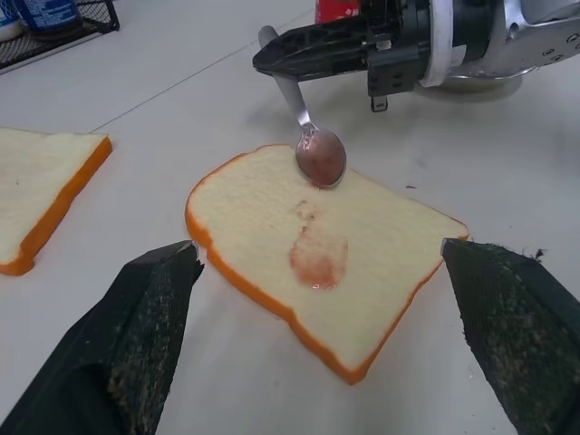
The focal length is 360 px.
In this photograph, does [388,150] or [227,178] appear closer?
[227,178]

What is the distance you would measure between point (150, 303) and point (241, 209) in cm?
13.0

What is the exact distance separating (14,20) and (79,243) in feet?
1.068

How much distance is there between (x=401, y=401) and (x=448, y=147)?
189 mm

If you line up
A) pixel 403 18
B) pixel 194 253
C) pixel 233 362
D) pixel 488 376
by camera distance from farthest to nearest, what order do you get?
pixel 403 18 > pixel 233 362 > pixel 194 253 > pixel 488 376

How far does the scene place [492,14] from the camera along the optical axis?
186 mm

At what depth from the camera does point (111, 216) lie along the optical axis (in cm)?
21.1

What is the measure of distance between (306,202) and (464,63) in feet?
0.407

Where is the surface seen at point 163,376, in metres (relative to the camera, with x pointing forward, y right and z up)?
(0.075, -0.027, -0.033)

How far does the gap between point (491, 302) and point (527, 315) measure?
0.012 metres

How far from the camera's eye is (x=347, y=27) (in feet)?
0.670

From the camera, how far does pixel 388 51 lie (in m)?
0.194

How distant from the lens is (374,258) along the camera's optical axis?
18.0cm

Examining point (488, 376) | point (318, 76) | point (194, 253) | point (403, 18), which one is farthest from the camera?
point (318, 76)

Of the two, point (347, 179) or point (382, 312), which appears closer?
point (382, 312)

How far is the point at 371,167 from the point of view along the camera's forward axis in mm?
246

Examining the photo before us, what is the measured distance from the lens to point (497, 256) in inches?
3.18

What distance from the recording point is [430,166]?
0.247 metres

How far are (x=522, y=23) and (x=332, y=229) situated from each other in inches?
5.67

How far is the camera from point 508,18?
0.180m

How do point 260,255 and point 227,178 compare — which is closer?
point 260,255

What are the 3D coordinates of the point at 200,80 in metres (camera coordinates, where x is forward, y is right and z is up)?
(0.325, -0.082, 0.128)

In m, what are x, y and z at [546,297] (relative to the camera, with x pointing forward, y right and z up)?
(0.065, 0.047, -0.014)
